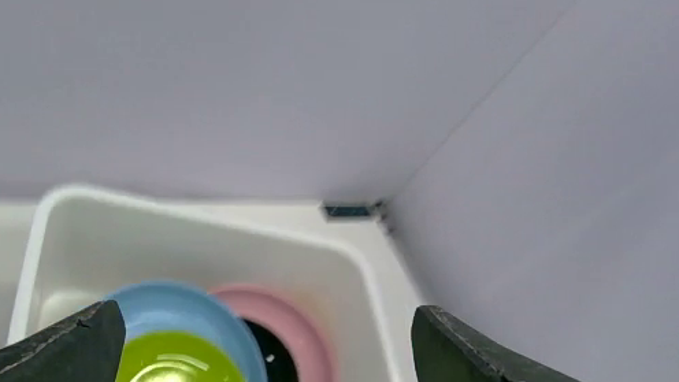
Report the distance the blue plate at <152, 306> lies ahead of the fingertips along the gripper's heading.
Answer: 20.7 centimeters along the approach axis.
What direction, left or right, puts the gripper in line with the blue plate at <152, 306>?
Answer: I'd say left.
